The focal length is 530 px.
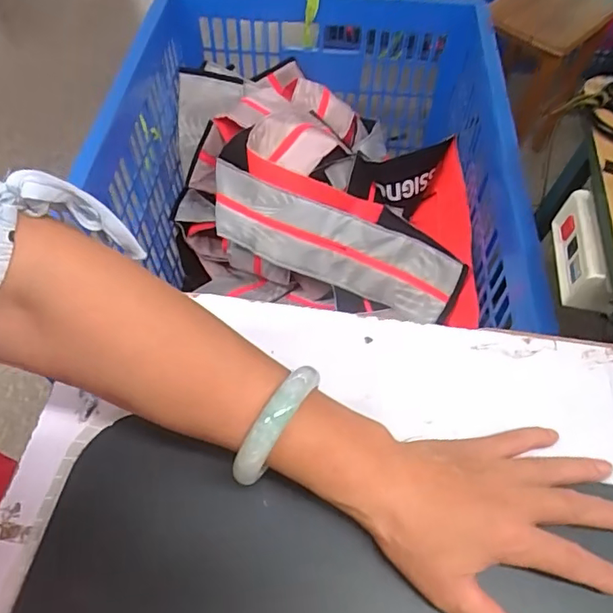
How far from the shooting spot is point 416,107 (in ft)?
4.049

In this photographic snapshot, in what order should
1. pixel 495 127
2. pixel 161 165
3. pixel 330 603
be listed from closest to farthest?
1. pixel 330 603
2. pixel 495 127
3. pixel 161 165

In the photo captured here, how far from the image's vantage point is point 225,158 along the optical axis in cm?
94.6

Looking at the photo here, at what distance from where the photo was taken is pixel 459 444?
335 millimetres

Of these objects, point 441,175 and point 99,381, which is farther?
point 441,175

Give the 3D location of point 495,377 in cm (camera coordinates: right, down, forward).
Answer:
(13.7, 5.1, 38.5)

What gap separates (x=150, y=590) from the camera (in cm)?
29.7

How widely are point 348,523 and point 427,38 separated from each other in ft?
3.461

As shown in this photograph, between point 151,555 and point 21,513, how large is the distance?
89 millimetres

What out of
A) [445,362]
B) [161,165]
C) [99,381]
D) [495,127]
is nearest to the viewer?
[99,381]

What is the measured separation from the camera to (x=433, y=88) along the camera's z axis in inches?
45.96

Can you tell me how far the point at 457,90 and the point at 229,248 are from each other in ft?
1.902

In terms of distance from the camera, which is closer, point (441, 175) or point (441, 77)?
point (441, 175)

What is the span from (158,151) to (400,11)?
1.781 feet

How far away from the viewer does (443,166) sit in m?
1.015

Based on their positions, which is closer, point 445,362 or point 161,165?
point 445,362

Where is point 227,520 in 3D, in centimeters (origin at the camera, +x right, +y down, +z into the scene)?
(-4.7, 12.8, 31.8)

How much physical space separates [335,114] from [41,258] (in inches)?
36.07

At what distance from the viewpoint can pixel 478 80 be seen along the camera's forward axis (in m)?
0.986

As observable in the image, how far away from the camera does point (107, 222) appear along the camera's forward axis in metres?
0.277

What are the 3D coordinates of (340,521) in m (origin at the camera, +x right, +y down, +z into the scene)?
(0.021, 0.130, 0.322)

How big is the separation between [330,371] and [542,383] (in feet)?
0.502

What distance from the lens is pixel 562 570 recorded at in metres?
0.292
